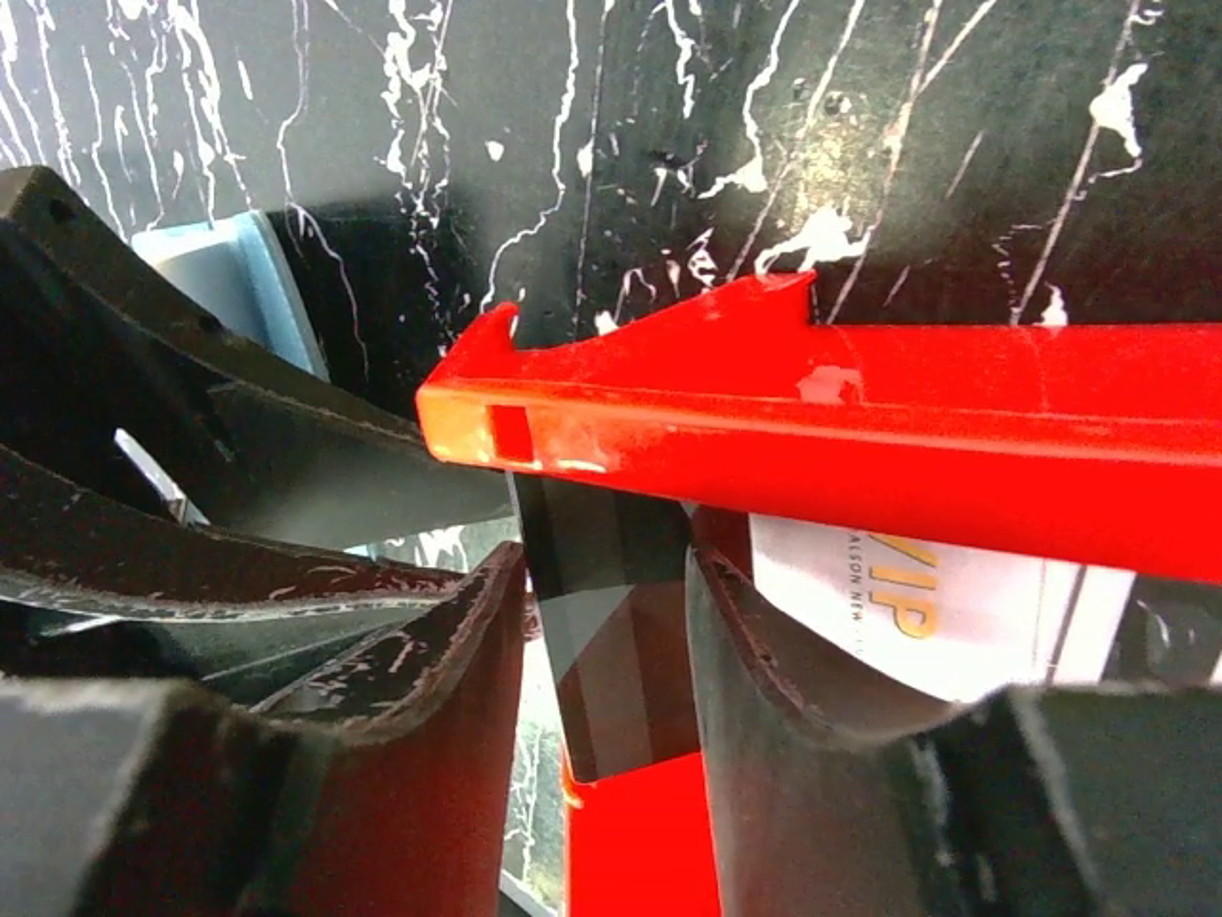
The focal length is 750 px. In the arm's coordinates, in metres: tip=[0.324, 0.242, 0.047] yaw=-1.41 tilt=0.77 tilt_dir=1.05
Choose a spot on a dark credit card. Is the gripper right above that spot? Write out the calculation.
Dark credit card: at (615, 669)
Spot straight below the gripper: (609, 564)
Error right in the image ≈ 0.003 m
Error up in the image ≈ -0.023 m
Image right, in the arm's axes = (cos(yaw), sin(yaw)) = (cos(-1.41), sin(-1.41)) = (0.160, -0.987)
Image up, in the arm's axes = (-sin(yaw), cos(yaw)) = (0.987, 0.160)
Move = error right × image right + error up × image up = 0.003 × (0.160, -0.987) + (-0.023) × (0.987, 0.160) = (-0.022, -0.007) m
Target = tip + move = (0.324, 0.242) + (-0.022, -0.007) = (0.302, 0.235) m
Distance to move = √((-0.022)² + (-0.007)²) = 0.023 m
Lined up (within 0.02 m)? 0.023 ≥ 0.02, so no
